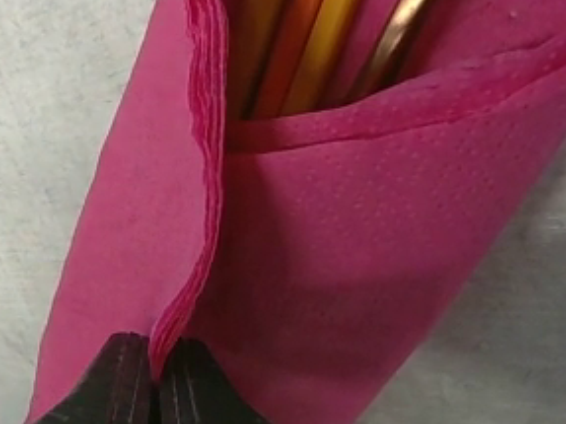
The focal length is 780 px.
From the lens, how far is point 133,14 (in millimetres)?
164

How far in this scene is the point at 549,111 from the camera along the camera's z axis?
104 millimetres

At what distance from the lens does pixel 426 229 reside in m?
0.12

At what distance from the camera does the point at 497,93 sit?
103 mm

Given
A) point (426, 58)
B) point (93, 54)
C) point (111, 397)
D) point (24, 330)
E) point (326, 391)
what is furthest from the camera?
point (24, 330)

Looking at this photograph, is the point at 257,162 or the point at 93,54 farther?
the point at 93,54

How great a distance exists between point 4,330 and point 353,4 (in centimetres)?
19.4

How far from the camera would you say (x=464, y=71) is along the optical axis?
10.5 centimetres

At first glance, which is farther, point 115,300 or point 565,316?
point 115,300

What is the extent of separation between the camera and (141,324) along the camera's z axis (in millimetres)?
148

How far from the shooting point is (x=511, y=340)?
0.14 meters

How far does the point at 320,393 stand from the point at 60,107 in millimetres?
98

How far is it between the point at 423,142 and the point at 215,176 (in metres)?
0.03

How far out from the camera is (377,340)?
0.14m

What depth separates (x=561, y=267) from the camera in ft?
0.42

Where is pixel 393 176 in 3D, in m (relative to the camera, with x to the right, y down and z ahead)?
(0.015, -0.005, 0.114)

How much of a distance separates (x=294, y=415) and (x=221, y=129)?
62 mm

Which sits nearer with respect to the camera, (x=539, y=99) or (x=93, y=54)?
(x=539, y=99)

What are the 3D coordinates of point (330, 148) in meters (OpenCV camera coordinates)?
(0.006, -0.009, 0.115)

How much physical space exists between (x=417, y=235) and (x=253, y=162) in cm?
2.7

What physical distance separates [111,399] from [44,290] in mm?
145

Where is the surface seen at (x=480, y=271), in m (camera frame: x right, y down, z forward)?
(0.033, 0.010, 0.139)

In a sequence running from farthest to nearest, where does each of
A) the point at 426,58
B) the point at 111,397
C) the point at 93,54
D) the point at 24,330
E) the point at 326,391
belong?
the point at 24,330
the point at 93,54
the point at 326,391
the point at 426,58
the point at 111,397
